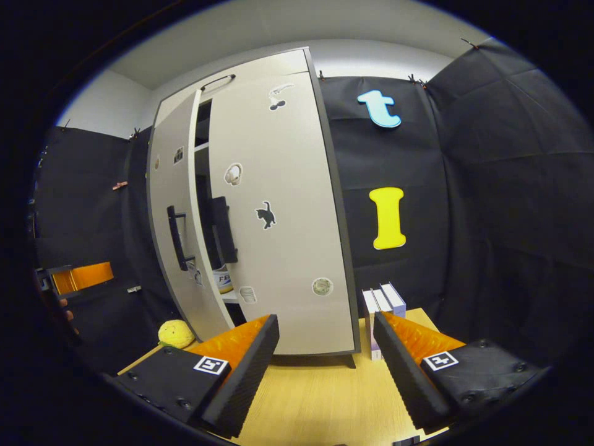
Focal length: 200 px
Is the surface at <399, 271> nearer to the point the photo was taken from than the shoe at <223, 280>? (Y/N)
N.
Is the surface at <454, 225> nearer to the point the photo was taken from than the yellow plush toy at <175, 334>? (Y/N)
N.
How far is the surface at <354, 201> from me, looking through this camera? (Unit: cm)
81.0 cm.
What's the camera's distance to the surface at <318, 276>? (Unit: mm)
387 mm.
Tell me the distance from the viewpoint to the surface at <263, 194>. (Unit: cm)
37.7 cm.
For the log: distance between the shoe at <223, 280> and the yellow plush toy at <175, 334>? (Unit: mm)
448 mm.
